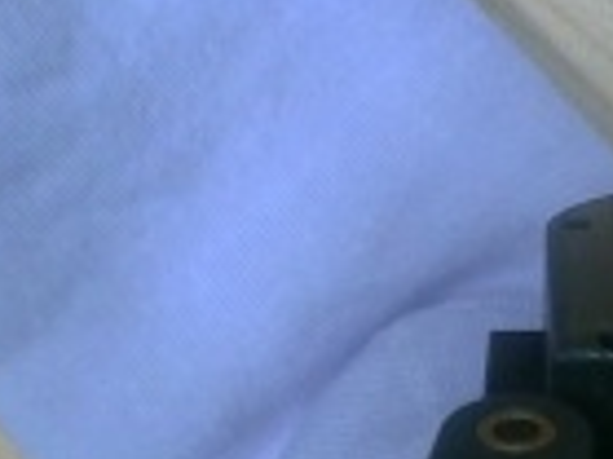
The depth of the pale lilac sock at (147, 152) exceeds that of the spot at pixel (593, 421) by 0.08 metres.
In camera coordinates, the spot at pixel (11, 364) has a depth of 0.15 metres.
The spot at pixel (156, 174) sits 0.16 metres from the camera.
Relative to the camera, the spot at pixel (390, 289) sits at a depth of 0.14 metres.
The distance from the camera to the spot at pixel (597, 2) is 0.15 metres.
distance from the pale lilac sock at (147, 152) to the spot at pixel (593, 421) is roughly 0.10 metres
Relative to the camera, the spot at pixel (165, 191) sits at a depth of 0.16 metres.
